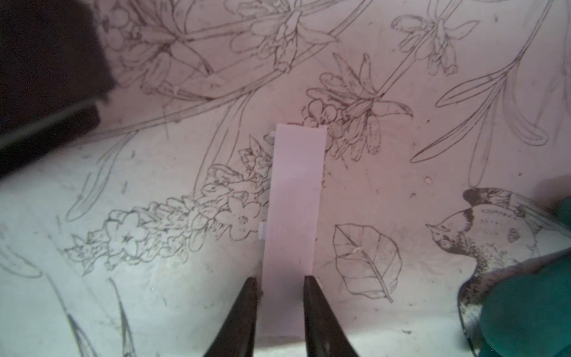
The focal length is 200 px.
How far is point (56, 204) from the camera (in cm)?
8.7
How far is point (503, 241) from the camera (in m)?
0.11
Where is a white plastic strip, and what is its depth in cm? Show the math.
Pixel: (300, 143)
Edges: (280, 336), (301, 126)
Apparent span = √((301 − 280)² + (336 − 126)²) = 211 px
Real span ≈ 9.5 cm
Depth = focal length × real span ÷ apparent span = 200 × 9.5 ÷ 211 = 9.0 cm
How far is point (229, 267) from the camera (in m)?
0.10
